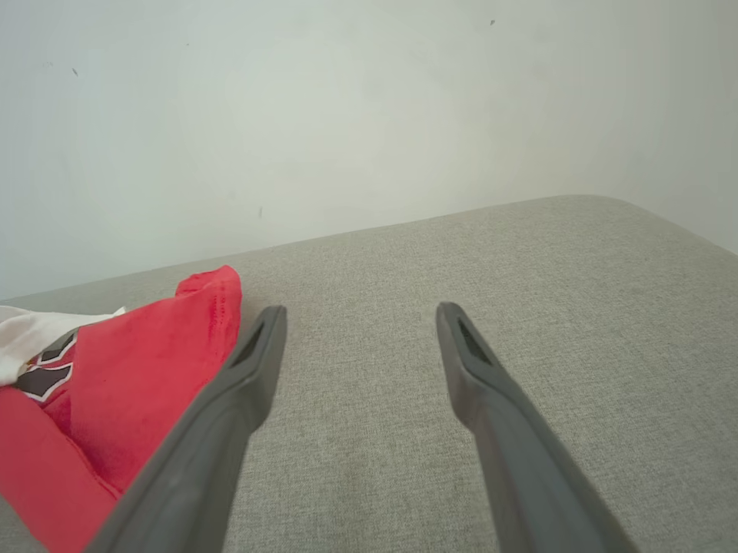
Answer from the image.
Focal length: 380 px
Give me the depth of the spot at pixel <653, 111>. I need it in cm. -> 56.1 cm.
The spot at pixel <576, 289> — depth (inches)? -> 11.0 in.
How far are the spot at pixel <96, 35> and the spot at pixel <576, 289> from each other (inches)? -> 25.7 in.
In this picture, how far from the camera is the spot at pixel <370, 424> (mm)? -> 204 mm.
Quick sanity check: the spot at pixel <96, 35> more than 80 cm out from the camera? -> No.
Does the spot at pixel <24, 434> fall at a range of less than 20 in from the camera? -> Yes.
